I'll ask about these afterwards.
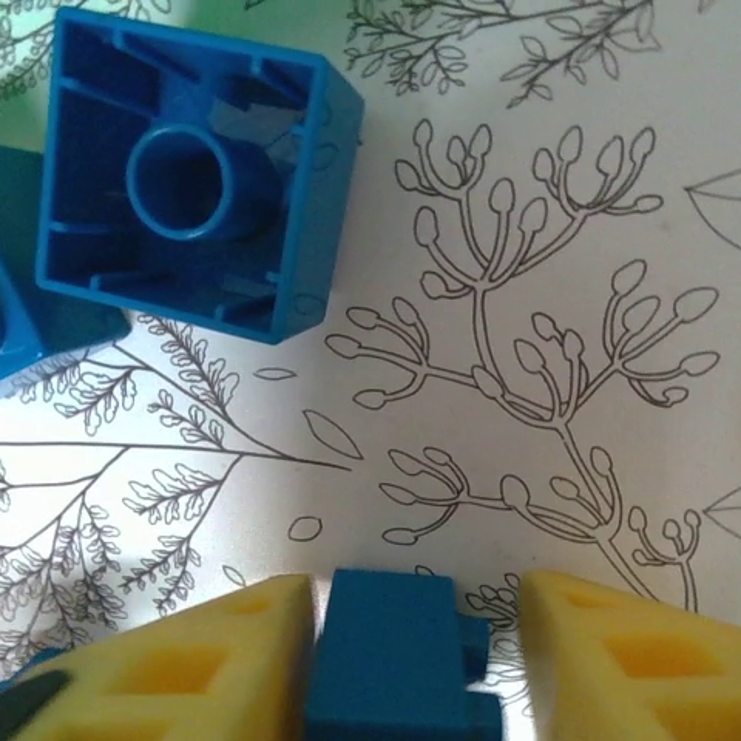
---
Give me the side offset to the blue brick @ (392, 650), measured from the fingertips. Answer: left 0.4 centimeters
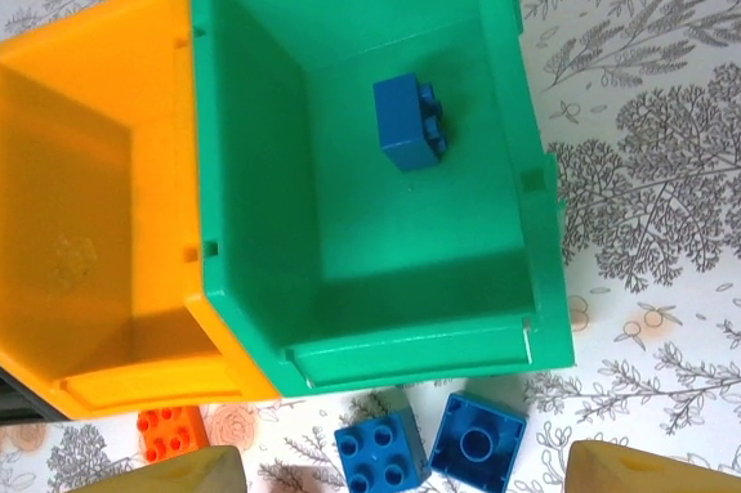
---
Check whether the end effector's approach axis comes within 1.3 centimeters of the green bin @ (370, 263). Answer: no
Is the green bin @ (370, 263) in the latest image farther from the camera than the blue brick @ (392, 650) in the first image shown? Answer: yes
